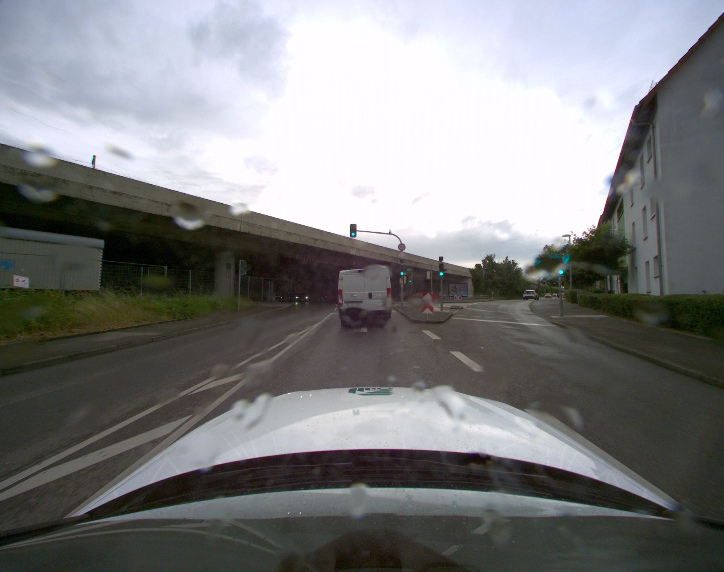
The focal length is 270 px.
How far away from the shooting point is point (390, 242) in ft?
69.1

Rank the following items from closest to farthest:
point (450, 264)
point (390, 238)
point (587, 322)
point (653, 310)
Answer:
1. point (653, 310)
2. point (587, 322)
3. point (390, 238)
4. point (450, 264)

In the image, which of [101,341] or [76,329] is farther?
[76,329]

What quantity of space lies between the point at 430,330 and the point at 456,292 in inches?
1948

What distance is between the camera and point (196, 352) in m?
6.57

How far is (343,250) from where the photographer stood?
93.4ft

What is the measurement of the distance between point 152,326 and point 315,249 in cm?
1827

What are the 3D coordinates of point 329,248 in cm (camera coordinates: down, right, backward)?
(-353, -373, -2700)

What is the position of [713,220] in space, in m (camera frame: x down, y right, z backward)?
(-2.35, 12.92, -10.10)

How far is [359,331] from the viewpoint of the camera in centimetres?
935

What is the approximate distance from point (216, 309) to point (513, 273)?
7403cm

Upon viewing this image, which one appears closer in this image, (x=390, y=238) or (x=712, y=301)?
(x=712, y=301)

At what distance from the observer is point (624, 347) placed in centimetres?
673

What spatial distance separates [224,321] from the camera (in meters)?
11.8

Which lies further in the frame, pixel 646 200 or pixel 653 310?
pixel 646 200

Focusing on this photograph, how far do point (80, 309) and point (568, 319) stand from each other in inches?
759

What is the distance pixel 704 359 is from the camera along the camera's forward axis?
211 inches

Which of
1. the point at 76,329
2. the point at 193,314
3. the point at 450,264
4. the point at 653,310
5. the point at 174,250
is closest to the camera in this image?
the point at 76,329

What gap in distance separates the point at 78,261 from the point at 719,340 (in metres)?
22.7

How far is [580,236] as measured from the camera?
17.7 metres

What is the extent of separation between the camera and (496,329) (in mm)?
9736

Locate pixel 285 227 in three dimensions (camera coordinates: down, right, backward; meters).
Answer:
(-4.81, -7.01, -23.22)

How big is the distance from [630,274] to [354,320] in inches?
784
